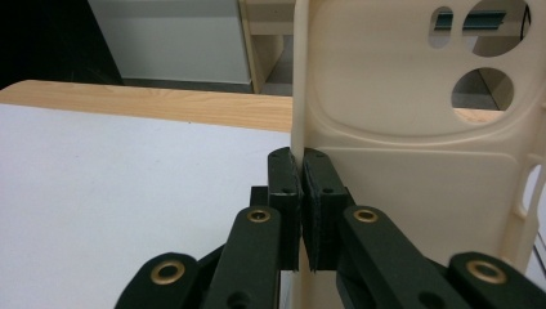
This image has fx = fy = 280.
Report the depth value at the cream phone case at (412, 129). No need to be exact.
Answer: 114 millimetres.
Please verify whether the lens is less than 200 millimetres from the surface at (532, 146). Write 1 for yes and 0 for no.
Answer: 1
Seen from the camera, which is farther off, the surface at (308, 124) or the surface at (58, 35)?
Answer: The surface at (58, 35).
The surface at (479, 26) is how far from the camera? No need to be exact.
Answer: 1034 millimetres.
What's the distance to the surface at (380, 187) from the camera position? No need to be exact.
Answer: 114 millimetres.
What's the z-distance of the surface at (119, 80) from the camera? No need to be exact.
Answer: 1399 millimetres.
